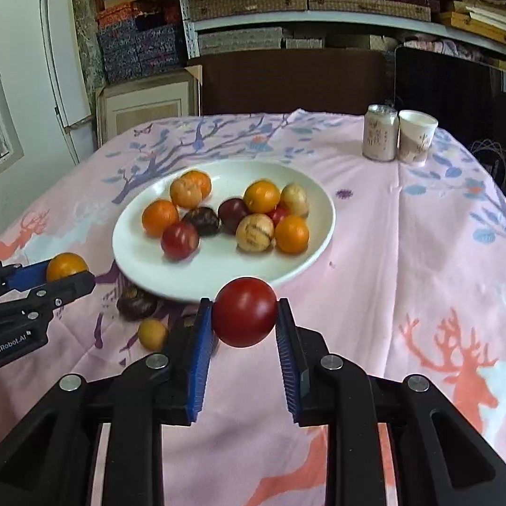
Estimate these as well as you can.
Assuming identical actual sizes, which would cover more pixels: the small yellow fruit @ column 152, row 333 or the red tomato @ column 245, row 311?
the red tomato
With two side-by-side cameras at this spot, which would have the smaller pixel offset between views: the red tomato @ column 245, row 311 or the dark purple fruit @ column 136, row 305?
the dark purple fruit
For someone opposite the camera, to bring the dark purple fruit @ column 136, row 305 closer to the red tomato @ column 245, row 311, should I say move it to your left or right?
left
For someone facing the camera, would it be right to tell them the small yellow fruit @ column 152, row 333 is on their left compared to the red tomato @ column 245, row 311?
no
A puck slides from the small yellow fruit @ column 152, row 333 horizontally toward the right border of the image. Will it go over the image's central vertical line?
yes
